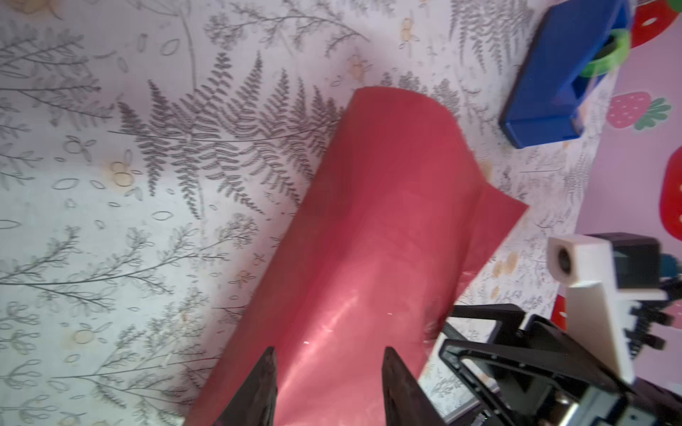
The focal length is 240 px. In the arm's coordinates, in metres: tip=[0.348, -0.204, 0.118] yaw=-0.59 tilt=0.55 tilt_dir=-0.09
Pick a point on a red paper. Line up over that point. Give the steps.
Red paper: at (401, 224)
Going straight down, the gripper lands at: (261, 263)
Error right in the picture ~ 0.065 m
Error up in the picture ~ 0.039 m
Picture right, in the arm's axes = (cos(yaw), sin(yaw)) = (cos(-0.59), sin(-0.59)) = (0.831, -0.556)
Picture up, in the arm's axes = (-sin(yaw), cos(yaw)) = (0.556, 0.831)
Move = error right * picture right + error up * picture up = 0.065 * (0.831, -0.556) + 0.039 * (0.556, 0.831) = (0.076, -0.004) m
New position = tip + move = (0.348, -0.204) + (0.076, -0.004) = (0.424, -0.208) m
Distance to move = sqrt(0.076**2 + (-0.004)**2) = 0.076 m
Already lined up (within 0.02 m)? 0.076 >= 0.02, so no
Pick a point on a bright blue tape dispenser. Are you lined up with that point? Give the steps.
Bright blue tape dispenser: at (581, 43)
Going straight down, the gripper lands at: (261, 263)
Error right in the picture ~ 0.339 m
Error up in the picture ~ 0.195 m
Picture right, in the arm's axes = (cos(yaw), sin(yaw)) = (cos(-0.59), sin(-0.59)) = (0.831, -0.556)
Picture up, in the arm's axes = (-sin(yaw), cos(yaw)) = (0.556, 0.831)
Move = error right * picture right + error up * picture up = 0.339 * (0.831, -0.556) + 0.195 * (0.556, 0.831) = (0.390, -0.026) m
New position = tip + move = (0.348, -0.204) + (0.390, -0.026) = (0.738, -0.230) m
Distance to move = sqrt(0.390**2 + (-0.026)**2) = 0.391 m
Lined up (within 0.02 m)? 0.391 >= 0.02, so no
